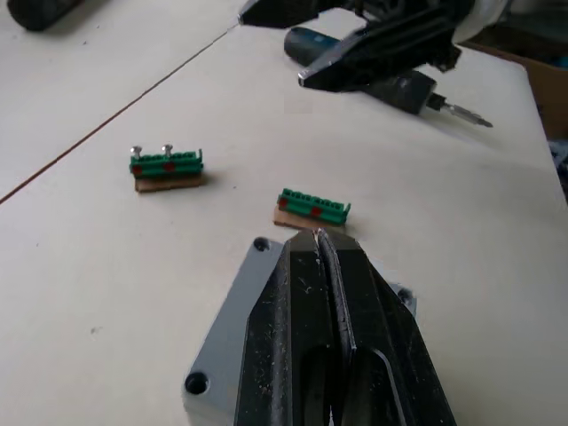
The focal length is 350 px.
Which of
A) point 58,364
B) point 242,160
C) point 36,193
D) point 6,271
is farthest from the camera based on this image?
point 242,160

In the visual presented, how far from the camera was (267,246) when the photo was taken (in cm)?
16.9

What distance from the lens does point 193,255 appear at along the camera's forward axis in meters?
0.22

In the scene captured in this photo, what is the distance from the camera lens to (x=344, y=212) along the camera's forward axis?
0.24 m

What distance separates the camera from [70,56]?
332mm

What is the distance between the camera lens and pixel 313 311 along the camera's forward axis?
62 mm

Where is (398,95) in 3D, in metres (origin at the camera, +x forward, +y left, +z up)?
(0.363, -0.120, 0.122)

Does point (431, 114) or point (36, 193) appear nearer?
point (36, 193)

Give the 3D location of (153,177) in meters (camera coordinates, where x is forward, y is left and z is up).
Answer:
(0.245, 0.092, 0.025)

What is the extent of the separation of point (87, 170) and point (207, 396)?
0.19 m

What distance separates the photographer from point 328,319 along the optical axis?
62 millimetres

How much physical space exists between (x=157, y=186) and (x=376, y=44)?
0.548ft

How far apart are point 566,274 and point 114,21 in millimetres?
503

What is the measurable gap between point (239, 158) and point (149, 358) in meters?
0.16

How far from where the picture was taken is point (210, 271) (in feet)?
0.70

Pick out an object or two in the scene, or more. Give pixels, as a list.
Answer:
- dark electric screwdriver (390,84)
- flat lid (232,323)

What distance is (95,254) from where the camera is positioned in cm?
20.5

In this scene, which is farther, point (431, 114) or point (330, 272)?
point (431, 114)
